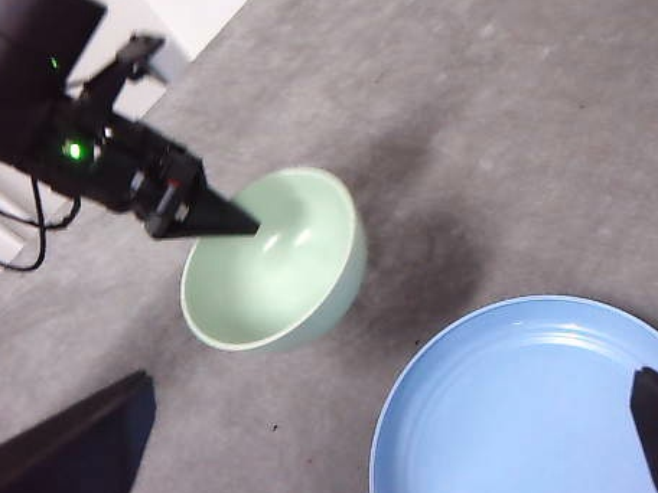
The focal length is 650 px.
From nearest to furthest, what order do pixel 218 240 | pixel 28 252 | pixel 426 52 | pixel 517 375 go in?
1. pixel 517 375
2. pixel 218 240
3. pixel 426 52
4. pixel 28 252

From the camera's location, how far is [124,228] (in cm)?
73.7

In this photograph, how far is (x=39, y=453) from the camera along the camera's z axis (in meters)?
0.095

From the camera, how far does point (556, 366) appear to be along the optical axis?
0.398 m

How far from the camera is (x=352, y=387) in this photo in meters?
0.470

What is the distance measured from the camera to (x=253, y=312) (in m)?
0.469

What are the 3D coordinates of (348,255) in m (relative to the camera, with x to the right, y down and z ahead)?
(0.012, 0.006, 0.402)

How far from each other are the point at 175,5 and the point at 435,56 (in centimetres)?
83.0

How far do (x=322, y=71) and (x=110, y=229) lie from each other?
29.4cm

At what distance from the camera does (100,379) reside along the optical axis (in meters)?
0.609

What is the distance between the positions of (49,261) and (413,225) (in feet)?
1.471

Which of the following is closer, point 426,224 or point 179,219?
point 179,219

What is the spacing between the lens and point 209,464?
0.493 meters

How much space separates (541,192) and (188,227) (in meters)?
0.261

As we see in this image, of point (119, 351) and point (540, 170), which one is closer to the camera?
point (540, 170)

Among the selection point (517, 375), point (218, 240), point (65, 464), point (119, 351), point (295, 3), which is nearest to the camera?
point (65, 464)

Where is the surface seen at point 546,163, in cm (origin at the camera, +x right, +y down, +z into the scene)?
(17.2, -6.6, 50.1)

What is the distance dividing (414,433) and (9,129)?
0.295 metres

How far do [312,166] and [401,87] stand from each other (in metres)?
0.121

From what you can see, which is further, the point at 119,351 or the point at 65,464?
the point at 119,351

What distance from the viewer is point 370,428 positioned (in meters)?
0.444

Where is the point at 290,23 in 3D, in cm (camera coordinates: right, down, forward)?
(-4.8, -28.5, 83.7)

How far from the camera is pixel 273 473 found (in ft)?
1.516
